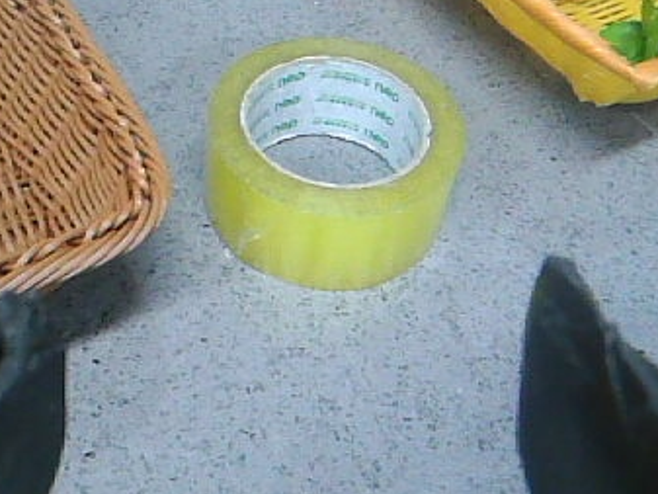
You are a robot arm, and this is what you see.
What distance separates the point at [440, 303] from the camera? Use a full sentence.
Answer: Seen from the camera, the point at [440, 303] lies at a depth of 410mm.
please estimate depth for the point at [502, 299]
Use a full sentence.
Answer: The distance between the lens and the point at [502, 299] is 415mm.
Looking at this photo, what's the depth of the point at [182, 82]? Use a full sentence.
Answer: Relative to the camera, the point at [182, 82] sits at a depth of 476mm.
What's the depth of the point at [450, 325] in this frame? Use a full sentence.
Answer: Looking through the camera, the point at [450, 325] is about 403mm away.
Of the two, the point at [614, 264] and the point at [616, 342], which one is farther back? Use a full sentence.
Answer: Of the pair the point at [614, 264] and the point at [616, 342], the one farther out is the point at [614, 264].
